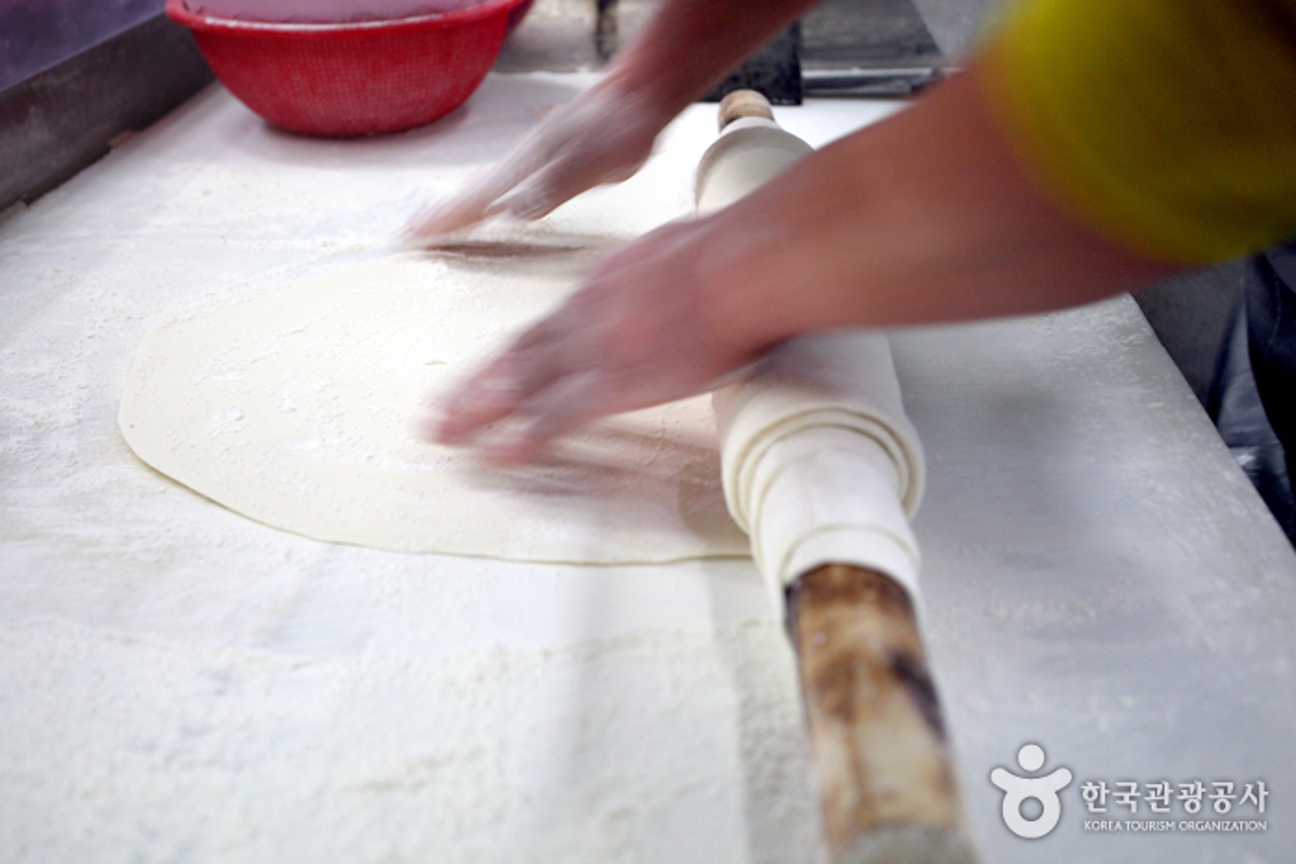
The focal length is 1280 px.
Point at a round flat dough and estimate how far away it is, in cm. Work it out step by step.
Position in the image: (364, 395)
Edges: (136, 362), (720, 484)
Size in the image = √((720 − 136)² + (484 − 362)²) = 597 px
Real size ≈ 34.0 cm
Depth = focal length × real size / size in the image = 1280 × 34.0 / 597 = 72.9 cm
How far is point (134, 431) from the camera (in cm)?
73.7
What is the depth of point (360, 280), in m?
0.889
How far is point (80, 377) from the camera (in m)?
0.801
